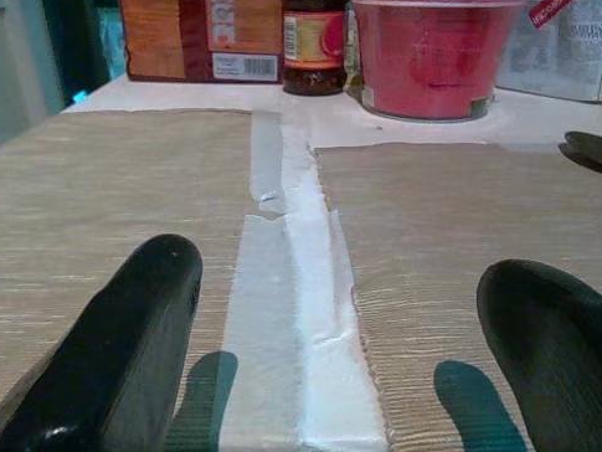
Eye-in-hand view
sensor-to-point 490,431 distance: 12.6 cm.
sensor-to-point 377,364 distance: 14.5 cm.
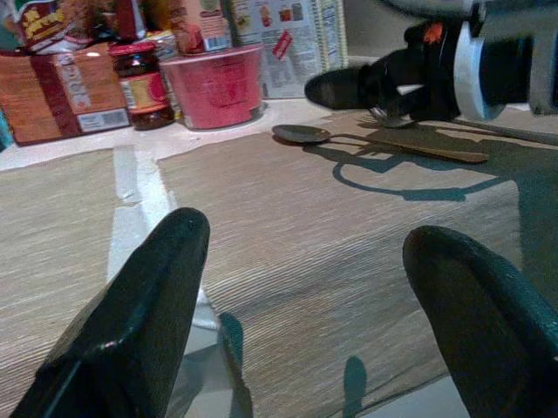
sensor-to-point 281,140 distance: 35.2 cm.
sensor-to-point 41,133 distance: 49.0 cm.
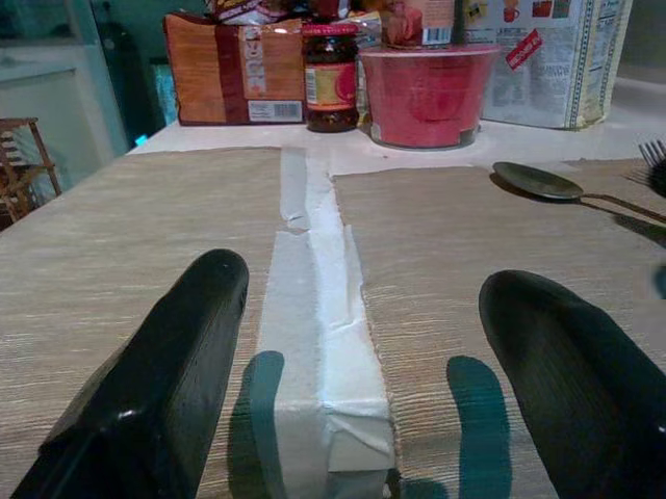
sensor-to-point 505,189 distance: 28.9 cm.
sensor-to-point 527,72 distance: 43.1 cm.
